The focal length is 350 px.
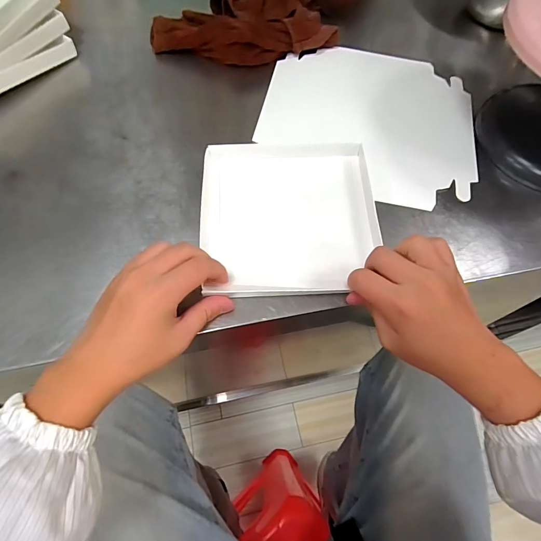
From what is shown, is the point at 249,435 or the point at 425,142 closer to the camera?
the point at 425,142

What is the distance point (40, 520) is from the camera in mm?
220

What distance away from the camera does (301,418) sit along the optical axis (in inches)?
41.47

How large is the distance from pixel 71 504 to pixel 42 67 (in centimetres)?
52.1

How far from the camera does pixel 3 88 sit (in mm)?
445

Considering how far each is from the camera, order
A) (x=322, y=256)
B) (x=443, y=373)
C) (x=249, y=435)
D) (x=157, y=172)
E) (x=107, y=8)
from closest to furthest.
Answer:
1. (x=443, y=373)
2. (x=322, y=256)
3. (x=157, y=172)
4. (x=107, y=8)
5. (x=249, y=435)

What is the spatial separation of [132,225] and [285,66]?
1.053ft

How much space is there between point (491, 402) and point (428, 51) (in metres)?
0.679

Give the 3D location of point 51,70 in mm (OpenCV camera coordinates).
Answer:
(-302, -276, 480)

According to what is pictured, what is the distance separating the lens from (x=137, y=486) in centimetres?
41.1

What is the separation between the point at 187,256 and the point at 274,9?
0.437m

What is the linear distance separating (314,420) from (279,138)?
872mm

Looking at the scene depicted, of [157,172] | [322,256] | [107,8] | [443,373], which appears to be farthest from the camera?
[107,8]

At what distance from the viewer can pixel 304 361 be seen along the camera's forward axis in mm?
1106

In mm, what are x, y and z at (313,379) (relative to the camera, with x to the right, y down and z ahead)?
(133, 335, 1071)

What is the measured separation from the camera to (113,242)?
358 mm

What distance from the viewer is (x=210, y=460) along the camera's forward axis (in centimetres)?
99.0

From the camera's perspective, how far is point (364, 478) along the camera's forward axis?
48.4 cm

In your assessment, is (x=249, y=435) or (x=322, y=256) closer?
(x=322, y=256)

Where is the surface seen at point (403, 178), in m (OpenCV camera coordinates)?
(0.156, -0.107, 0.408)

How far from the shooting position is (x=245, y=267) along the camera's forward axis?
0.350 metres

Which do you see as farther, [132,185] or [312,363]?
[312,363]

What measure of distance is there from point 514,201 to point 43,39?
626mm
